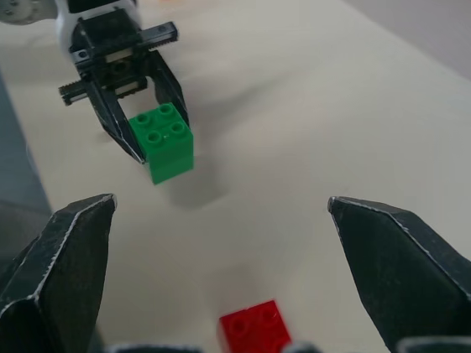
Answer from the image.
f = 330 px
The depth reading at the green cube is 0.21 m.
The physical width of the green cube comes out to 0.03 m.
